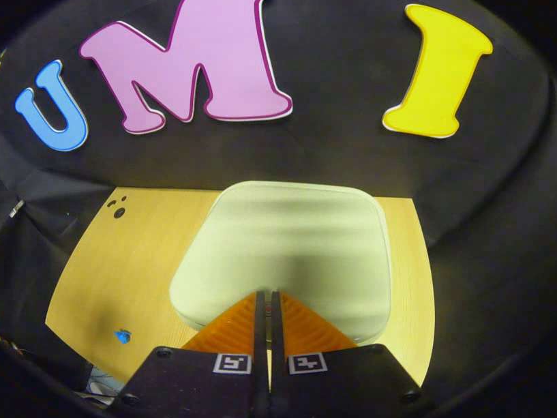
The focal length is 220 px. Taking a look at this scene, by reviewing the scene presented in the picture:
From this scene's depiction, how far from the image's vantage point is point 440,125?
0.29 metres

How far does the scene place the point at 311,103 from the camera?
313mm

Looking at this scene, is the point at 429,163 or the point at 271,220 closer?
the point at 271,220

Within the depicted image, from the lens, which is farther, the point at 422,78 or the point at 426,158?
the point at 426,158

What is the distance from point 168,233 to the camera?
0.58 meters

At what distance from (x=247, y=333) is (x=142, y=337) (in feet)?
1.60

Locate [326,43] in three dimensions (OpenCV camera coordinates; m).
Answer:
(0.069, -0.249, 0.208)

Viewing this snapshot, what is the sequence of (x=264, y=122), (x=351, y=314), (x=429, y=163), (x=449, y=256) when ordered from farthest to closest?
(x=449, y=256) > (x=429, y=163) > (x=264, y=122) > (x=351, y=314)

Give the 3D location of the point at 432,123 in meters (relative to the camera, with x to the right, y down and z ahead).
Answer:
(0.283, -0.172, 0.298)

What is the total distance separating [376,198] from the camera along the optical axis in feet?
2.01

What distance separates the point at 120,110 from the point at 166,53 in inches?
7.35

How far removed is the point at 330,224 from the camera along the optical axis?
0.23m

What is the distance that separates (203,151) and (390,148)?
15.78 inches

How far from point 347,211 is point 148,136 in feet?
1.43

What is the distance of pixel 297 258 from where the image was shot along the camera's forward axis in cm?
19.7

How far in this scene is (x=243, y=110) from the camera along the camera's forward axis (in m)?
0.33

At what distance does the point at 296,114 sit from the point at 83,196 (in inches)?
37.20

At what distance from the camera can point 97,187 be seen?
2.274ft

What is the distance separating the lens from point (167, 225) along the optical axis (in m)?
0.60

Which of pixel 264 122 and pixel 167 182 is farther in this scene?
pixel 167 182

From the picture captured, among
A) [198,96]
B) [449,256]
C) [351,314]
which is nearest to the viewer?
[351,314]

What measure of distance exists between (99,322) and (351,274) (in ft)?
2.13

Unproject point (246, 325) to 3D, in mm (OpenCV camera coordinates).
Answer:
(-16, 70, 100)
